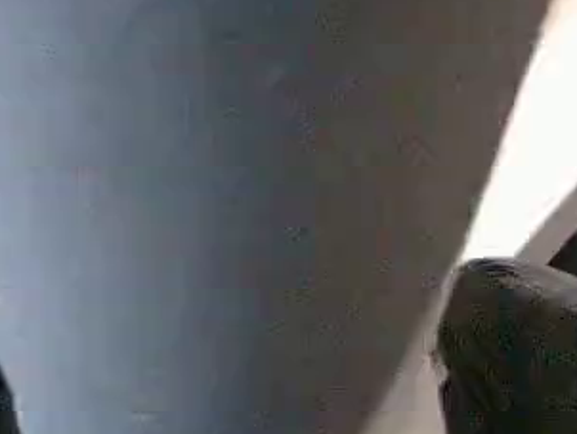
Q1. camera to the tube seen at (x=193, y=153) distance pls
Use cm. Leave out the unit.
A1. 4.3

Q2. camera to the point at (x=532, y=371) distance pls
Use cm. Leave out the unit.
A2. 8.3

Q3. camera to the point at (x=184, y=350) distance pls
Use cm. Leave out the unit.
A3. 5.4

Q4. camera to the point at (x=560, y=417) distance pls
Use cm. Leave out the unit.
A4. 7.9

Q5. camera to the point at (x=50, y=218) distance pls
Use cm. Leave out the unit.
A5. 4.7

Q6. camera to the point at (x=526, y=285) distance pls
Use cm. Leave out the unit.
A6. 9.1

